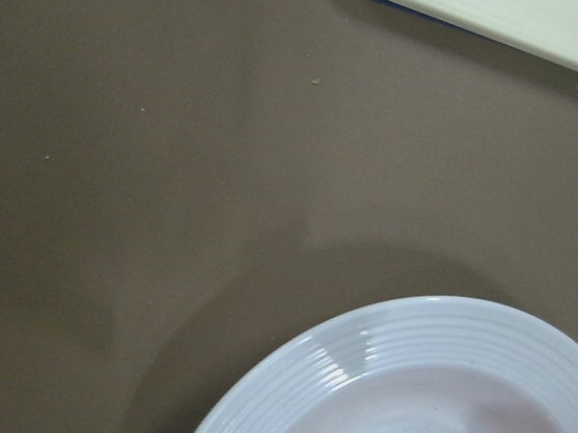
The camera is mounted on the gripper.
closer to viewer point (503, 61) vs point (38, 371)	point (38, 371)
3D dist point (498, 407) to point (38, 371)	195 mm
shallower of point (24, 171) and point (530, 26)	point (24, 171)
